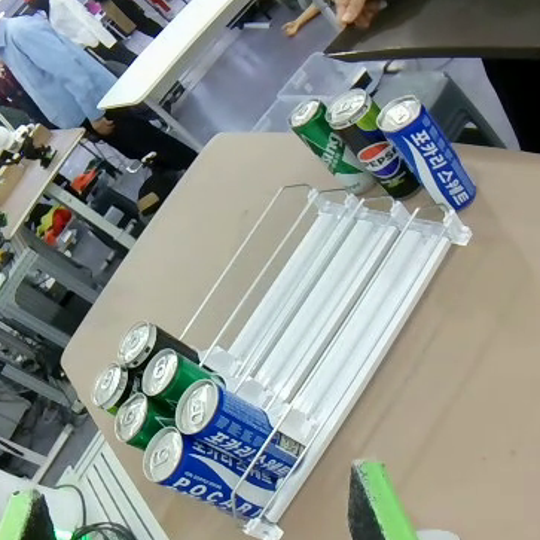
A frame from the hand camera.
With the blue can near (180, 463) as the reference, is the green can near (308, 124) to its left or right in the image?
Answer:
right
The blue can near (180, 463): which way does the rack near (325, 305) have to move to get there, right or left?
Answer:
left
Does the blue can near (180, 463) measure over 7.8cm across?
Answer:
no
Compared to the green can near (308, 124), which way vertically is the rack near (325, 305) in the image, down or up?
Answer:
down
